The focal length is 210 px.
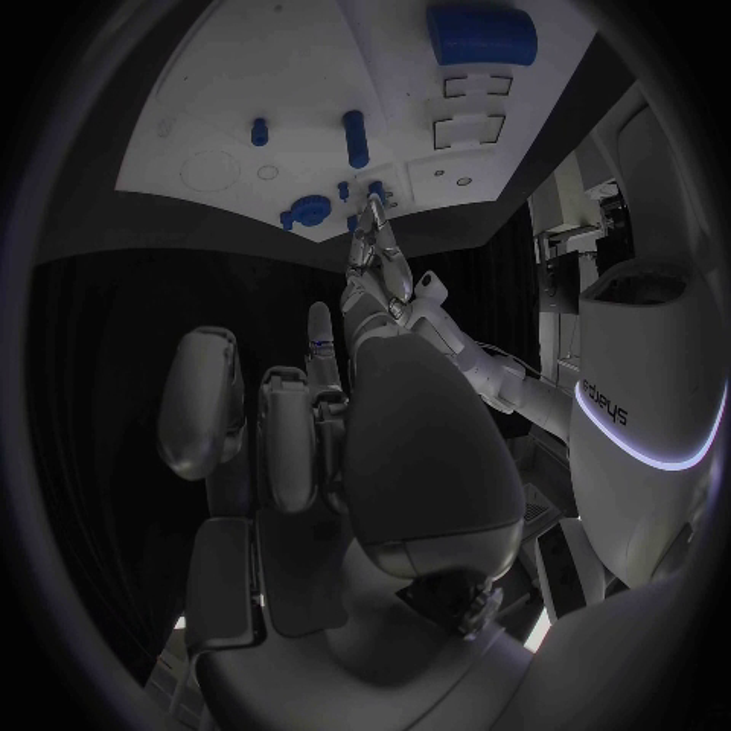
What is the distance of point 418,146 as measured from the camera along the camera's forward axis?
176mm

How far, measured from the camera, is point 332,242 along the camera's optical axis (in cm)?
46.6

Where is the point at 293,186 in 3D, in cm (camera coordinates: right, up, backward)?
(-8.5, 18.4, -21.8)

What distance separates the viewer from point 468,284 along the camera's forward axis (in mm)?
1216

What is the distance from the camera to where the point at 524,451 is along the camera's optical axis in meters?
2.101

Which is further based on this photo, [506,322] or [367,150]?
[506,322]

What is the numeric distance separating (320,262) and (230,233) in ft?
1.144

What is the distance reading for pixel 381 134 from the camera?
157 millimetres

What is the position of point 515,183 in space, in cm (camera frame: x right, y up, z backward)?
(25.3, 23.6, -22.6)

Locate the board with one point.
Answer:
(305,92)

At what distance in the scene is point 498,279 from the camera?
3.797 ft

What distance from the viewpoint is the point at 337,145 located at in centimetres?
14.8

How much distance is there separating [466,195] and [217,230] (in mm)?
419

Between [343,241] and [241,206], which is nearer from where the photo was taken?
[241,206]

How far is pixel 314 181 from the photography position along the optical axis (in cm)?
22.0

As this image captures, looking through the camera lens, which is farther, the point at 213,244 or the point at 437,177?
the point at 213,244

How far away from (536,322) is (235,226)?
1644 mm

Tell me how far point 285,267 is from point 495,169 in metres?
0.513
